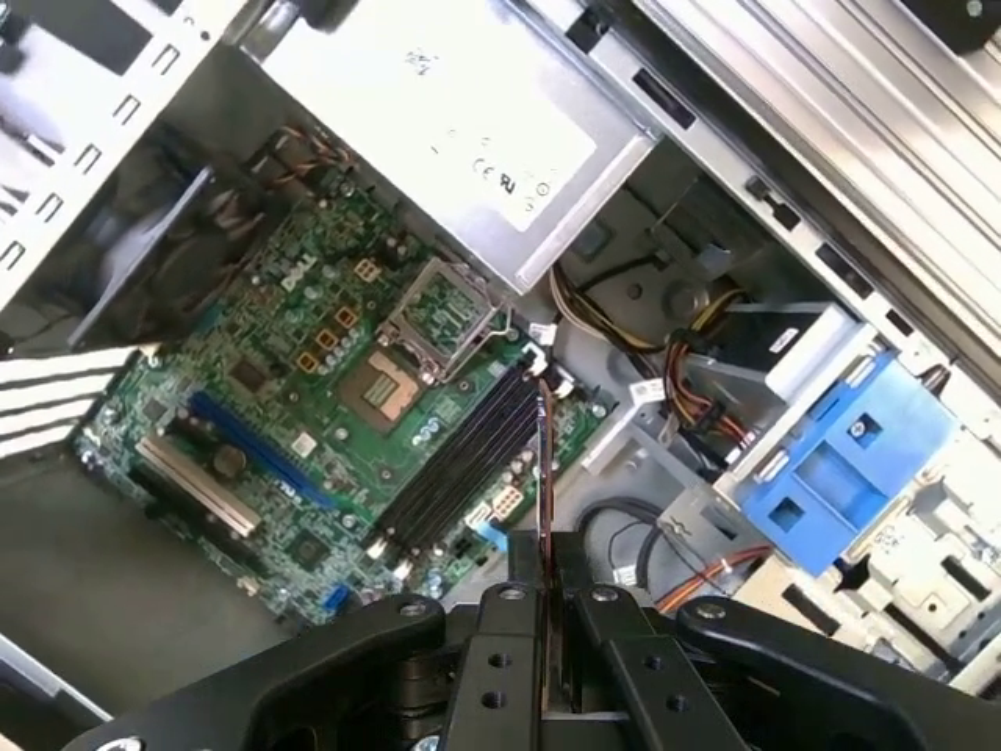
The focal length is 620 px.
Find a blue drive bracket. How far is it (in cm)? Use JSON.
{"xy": [864, 441], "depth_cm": 23.8}
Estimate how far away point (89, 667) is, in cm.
28.3
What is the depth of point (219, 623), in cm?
36.4
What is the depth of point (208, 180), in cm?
23.4
